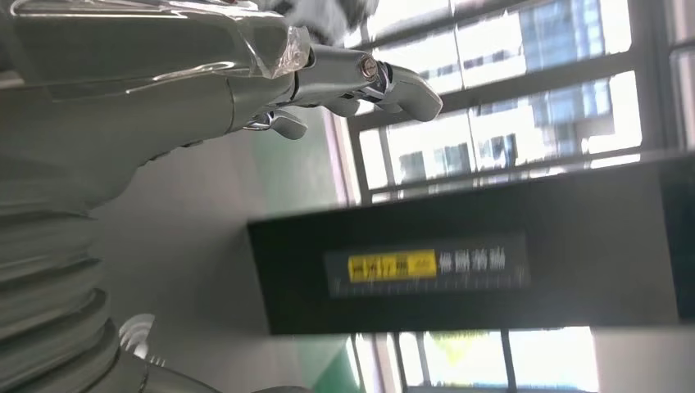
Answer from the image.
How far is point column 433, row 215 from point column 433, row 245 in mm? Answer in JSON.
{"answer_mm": 30}
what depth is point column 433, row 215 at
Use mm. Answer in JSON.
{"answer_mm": 354}
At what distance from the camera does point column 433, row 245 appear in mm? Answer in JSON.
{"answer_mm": 357}
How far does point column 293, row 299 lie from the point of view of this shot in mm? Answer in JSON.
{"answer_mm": 428}
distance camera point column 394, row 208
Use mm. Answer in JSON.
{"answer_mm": 370}
